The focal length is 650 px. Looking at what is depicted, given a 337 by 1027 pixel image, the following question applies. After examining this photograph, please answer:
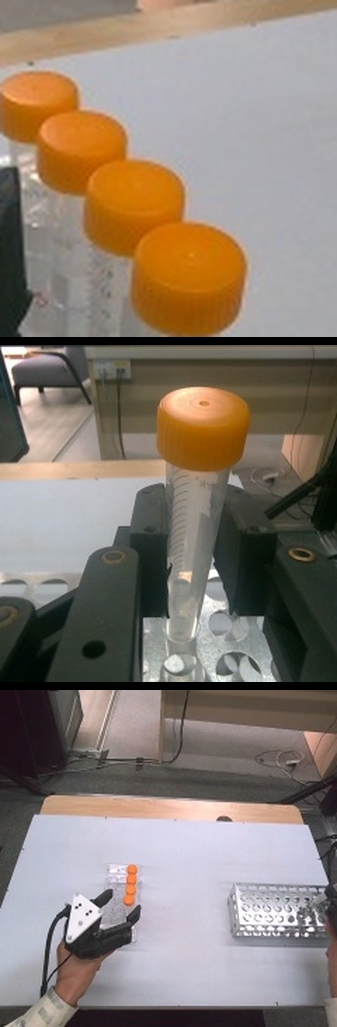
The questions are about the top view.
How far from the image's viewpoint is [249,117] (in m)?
0.419

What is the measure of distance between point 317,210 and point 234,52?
0.197 meters

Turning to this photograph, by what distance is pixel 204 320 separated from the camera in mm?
113

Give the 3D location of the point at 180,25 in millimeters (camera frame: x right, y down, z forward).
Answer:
(11, -129, 594)

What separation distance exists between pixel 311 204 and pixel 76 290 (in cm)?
20.9

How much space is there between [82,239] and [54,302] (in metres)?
0.021

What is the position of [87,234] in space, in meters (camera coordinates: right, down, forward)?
(-0.017, 0.014, 0.135)

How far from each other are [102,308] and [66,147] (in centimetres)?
3.7

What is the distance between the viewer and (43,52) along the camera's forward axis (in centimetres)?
51.9

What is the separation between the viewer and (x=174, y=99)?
16.95 inches

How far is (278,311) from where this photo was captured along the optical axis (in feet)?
0.913

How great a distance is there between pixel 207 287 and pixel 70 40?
459 mm

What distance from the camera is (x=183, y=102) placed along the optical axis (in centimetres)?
42.6

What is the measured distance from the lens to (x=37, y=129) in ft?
0.534

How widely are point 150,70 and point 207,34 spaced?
0.087 metres

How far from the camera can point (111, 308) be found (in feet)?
0.469

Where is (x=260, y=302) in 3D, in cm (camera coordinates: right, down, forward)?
(4.0, 5.9, 28.2)

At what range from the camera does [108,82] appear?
443mm
